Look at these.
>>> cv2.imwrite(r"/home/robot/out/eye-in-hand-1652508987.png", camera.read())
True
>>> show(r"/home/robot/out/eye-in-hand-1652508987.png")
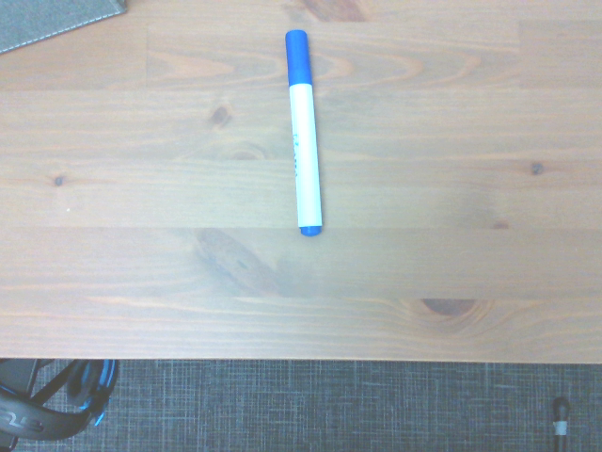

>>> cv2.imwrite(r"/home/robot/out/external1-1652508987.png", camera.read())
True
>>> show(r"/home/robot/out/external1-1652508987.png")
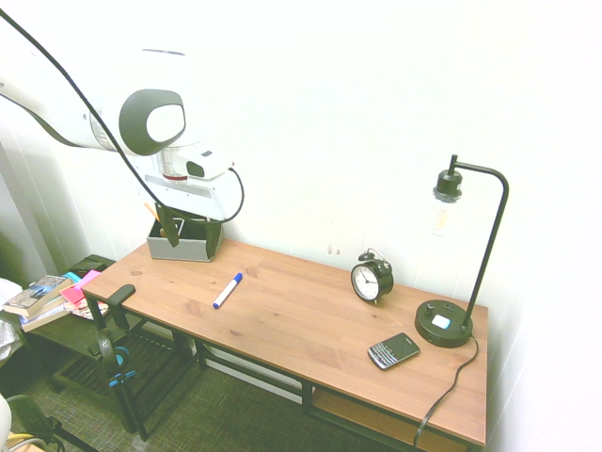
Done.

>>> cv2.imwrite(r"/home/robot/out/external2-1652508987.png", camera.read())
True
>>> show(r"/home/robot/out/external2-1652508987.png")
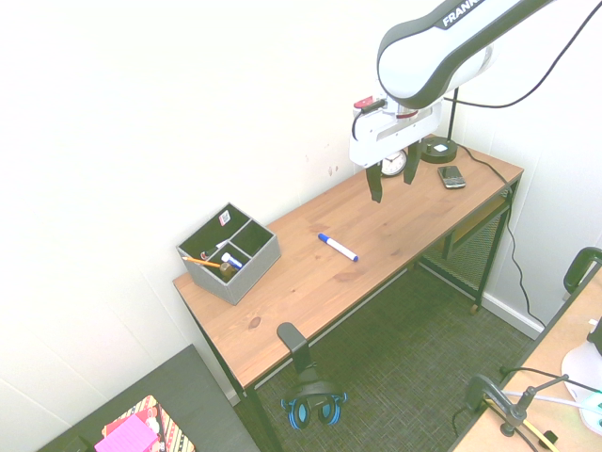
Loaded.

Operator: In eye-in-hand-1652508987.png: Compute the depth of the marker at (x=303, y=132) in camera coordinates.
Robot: About 0.369 m from the camera.
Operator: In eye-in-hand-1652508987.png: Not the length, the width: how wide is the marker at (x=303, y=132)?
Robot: roughly 0.015 m
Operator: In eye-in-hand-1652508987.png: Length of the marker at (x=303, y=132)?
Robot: About 0.135 m, I think.
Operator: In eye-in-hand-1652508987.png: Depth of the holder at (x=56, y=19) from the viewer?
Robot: It's 0.380 m away.
